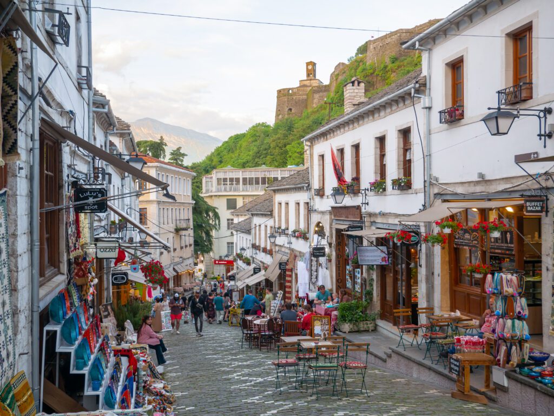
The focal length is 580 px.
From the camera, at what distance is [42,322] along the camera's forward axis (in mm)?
7645

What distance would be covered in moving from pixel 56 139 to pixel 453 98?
9089 mm

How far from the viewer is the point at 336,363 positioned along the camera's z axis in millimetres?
10539

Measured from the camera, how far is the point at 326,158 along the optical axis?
2388cm

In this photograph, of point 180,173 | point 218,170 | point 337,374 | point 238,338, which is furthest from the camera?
point 218,170

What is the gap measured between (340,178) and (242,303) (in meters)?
5.92

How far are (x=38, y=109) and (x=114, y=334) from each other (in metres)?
7.09

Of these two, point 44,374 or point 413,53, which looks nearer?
point 44,374

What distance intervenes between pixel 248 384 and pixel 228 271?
57324 mm

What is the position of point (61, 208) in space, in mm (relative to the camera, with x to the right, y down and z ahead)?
(-3499, 9, 9516)

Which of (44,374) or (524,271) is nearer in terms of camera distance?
(44,374)

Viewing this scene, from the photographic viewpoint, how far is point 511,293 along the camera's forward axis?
916 cm

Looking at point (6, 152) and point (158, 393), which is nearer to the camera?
point (6, 152)

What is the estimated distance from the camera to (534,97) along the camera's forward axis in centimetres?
1059

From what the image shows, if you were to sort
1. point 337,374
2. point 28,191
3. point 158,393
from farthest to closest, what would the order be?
point 337,374
point 158,393
point 28,191

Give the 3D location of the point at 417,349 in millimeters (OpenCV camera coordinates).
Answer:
(3080, 3109, 12828)

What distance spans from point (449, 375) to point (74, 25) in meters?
10.2

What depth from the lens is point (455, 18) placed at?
1303 centimetres

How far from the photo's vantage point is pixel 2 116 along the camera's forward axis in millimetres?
4867

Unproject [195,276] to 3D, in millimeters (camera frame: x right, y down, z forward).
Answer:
(-9452, 7861, 67438)

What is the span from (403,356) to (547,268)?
3708 millimetres

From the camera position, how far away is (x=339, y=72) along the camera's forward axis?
73.6m

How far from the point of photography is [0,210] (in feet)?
18.4
